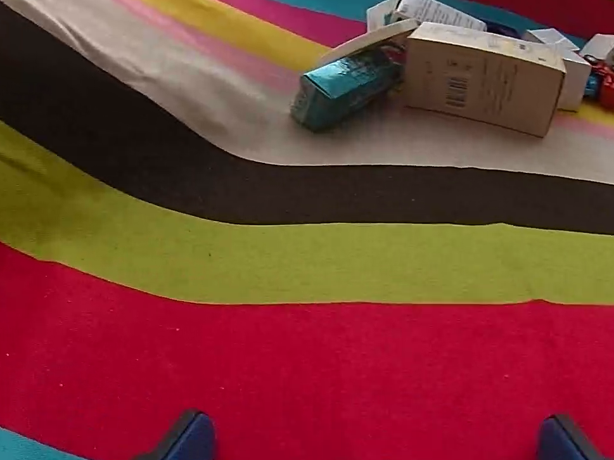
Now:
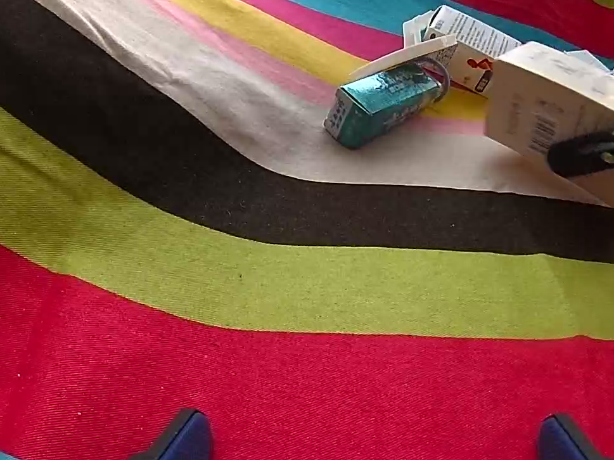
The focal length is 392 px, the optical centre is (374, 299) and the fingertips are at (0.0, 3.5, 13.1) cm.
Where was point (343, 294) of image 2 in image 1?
[305, 268]
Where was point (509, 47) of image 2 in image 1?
[473, 28]
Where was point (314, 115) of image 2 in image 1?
[281, 102]
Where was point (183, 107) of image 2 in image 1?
[154, 101]
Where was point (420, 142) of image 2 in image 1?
[383, 124]
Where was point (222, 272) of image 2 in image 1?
[192, 252]
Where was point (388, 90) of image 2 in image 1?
[350, 74]
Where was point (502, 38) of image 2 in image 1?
[467, 20]
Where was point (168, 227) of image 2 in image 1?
[143, 213]
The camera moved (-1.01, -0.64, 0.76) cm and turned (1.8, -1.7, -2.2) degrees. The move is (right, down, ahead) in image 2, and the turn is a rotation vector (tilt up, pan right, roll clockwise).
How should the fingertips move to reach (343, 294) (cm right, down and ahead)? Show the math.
In image 1: (305, 268)
Lens distortion: small
Without the rotation = (305, 268) rotated by (-1.8, 1.7, 2.2) degrees = (318, 278)
Shift in x = 318 − 343 = -25 px
Pixels from centre = 318 − 374 = -56 px
Depth = (focal length × move right − pixels from centre × move ahead) ÷ shift = (392 × (-1.01) − (-56) × 0.76) ÷ (-25) = (-395.92 − (-42.56)) ÷ (-25) = -353.36 ÷ (-25) = 14.1 cm
Right of the camera = (x − centre x) × depth ÷ focal length = (343 − 374) × 14.1 ÷ 392 = -1.1 cm
Down from the camera = (y − centre y) × depth ÷ focal length = (294 − 299) × 14.1 ÷ 392 = -0.2 cm
From the fingertips = (right, down, depth) − fingertips = (-1.1, -0.2, 14.1) − (0.0, 3.5, 13.1) = (-1.1, -3.7, 1.0) cm
Between the fingers? no
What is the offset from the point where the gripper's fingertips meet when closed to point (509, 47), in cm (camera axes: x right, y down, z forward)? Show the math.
In image 1: (473, 28)
Lens distortion: too large to triangulate
Depth ≈ 22.3 cm
Right of the camera ≈ 9.5 cm
Down from the camera ≈ -17.7 cm
From the fingertips = (right, down, depth) − fingertips = (9.5, -17.7, 22.3) − (0.0, 3.5, 13.1) = (9.5, -21.2, 9.2) cm
Between the fingers? no
